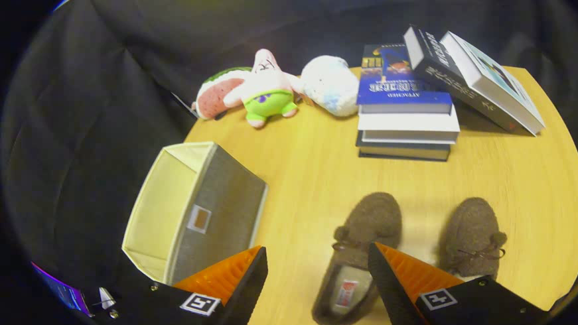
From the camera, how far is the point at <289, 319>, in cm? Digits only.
27.2
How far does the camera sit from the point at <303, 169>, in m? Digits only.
0.441
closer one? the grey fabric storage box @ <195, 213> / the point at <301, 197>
grey fabric storage box @ <195, 213>
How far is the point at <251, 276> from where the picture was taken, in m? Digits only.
0.100
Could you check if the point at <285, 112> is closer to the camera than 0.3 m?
nope
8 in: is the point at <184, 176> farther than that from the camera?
yep
